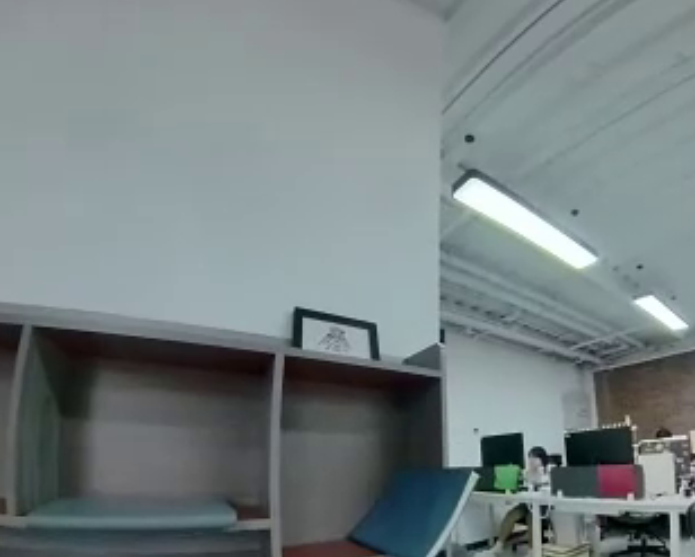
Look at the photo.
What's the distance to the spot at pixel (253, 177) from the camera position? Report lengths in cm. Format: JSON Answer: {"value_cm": 72.1}
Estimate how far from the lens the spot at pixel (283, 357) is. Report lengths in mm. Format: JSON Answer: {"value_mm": 448}
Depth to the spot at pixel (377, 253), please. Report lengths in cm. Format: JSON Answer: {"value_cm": 74.8}
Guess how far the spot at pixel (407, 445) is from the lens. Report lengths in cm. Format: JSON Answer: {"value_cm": 55.7}
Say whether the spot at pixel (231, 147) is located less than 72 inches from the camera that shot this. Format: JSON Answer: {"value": true}
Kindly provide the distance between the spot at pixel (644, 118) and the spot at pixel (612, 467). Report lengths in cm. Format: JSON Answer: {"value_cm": 231.2}
